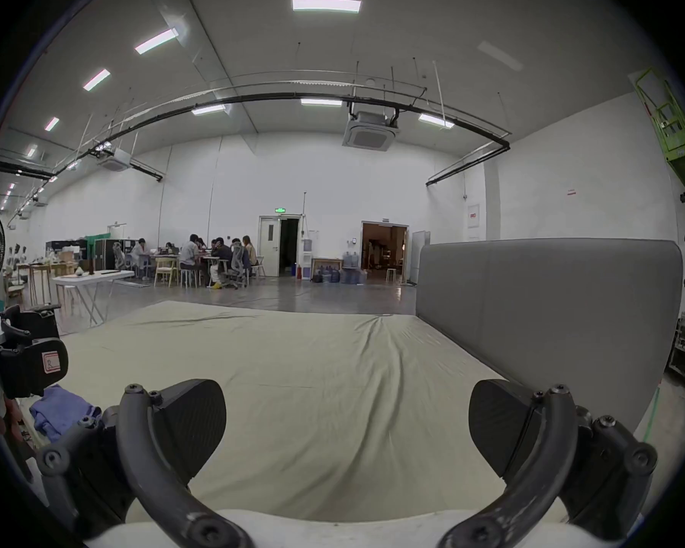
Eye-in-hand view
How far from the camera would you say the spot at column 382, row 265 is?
8.1m

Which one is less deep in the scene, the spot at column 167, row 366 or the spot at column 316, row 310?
the spot at column 167, row 366

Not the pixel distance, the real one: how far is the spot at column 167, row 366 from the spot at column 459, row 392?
1.0m

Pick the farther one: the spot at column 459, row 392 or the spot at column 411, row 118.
the spot at column 411, row 118

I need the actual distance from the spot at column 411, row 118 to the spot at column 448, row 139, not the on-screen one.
1.7m

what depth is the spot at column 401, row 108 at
3.0m

